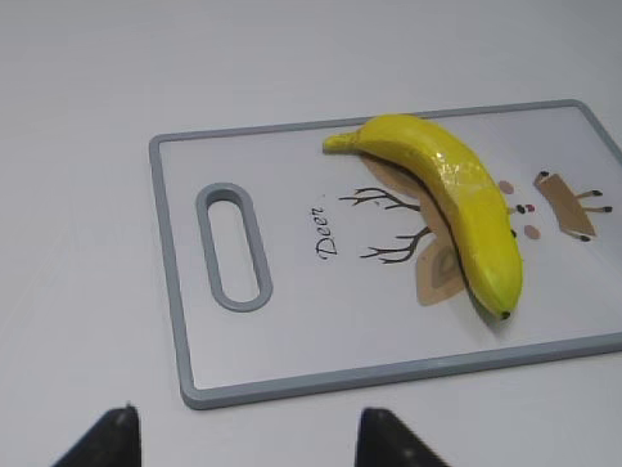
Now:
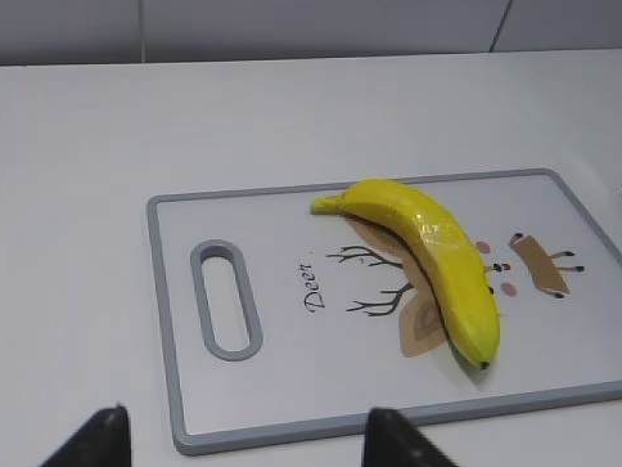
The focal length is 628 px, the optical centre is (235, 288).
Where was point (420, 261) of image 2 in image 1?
[439, 204]
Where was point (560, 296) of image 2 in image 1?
[587, 239]
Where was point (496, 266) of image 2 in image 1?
[519, 208]
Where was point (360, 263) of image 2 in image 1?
[375, 206]
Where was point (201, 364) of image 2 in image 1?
[208, 316]
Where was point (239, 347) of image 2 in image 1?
[248, 298]
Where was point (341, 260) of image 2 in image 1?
[355, 203]
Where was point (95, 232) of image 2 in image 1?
[95, 175]
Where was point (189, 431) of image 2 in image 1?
[197, 386]
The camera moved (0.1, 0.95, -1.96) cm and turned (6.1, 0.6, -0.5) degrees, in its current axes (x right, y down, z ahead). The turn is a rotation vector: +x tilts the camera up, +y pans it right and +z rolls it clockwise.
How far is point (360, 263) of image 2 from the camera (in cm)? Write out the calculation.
Match in image 1: (375, 206)
Lens distortion: small
Corrected for the turn = (375, 206) rotated by (-6.1, -0.6, 0.5) degrees = (367, 275)
Disparity in y = 275 - 263 = 12 px
Pixels from centre = 275 - 288 = -13 px
Depth = (focal length * move down - pixels from centre * move ahead) / disparity = (628 * 0.95 - (-13) * (-1.96)) / 12 = (596.6 - 25.48) / 12 = 571.12 / 12 = 47.6 cm
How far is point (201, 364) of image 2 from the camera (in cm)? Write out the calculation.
Match in image 1: (208, 316)
Lens distortion: small
Corrected for the turn = (208, 316) rotated by (-6.1, -0.6, 0.5) degrees = (201, 383)
Disparity in y = 383 - 364 = 19 px
Pixels from centre = 383 - 288 = 95 px
Depth = (focal length * move down - pixels from centre * move ahead) / disparity = (628 * 0.95 - 95 * (-1.96)) / 19 = (596.6 - (-186.2)) / 19 = 782.8 / 19 = 41.2 cm
